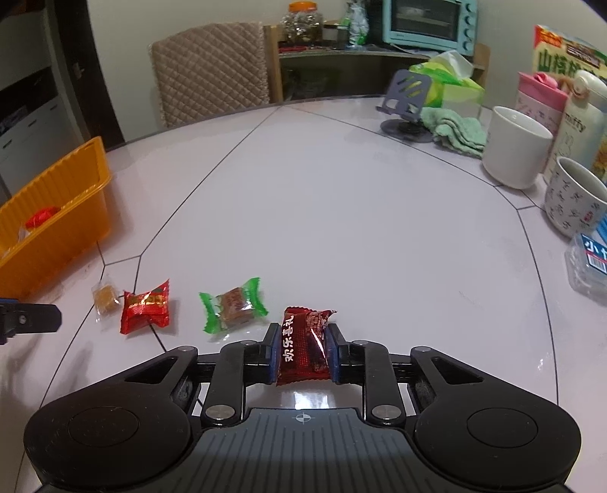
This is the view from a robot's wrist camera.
Ranking the point at x=173, y=358 and the point at x=505, y=337 by depth, the farther comes out as the point at x=505, y=337.
The depth of the point at x=532, y=199 is 26.6 cm.
Out of the point at x=221, y=78 and the point at x=379, y=307, the one further from the camera is the point at x=221, y=78.
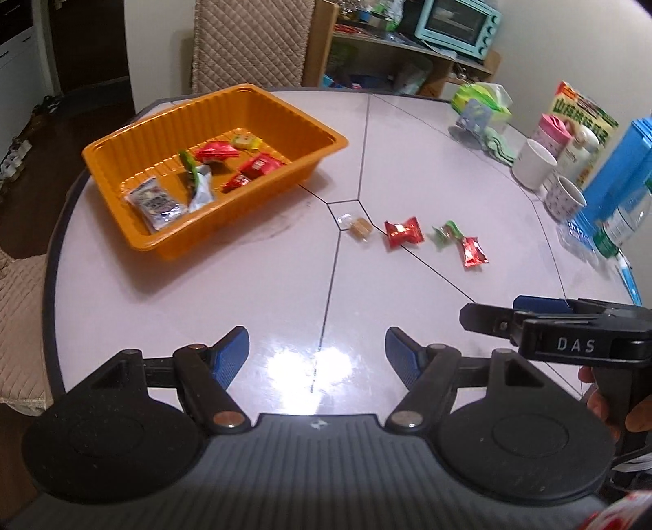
Ranking the point at x=223, y=398 and the point at x=384, y=247 by depth, the farther comes out as the point at x=384, y=247.
The depth of the point at x=125, y=71 is 194.2 cm.
Out of the point at x=306, y=118 and the point at x=72, y=147, the one further from the camera is the point at x=72, y=147.
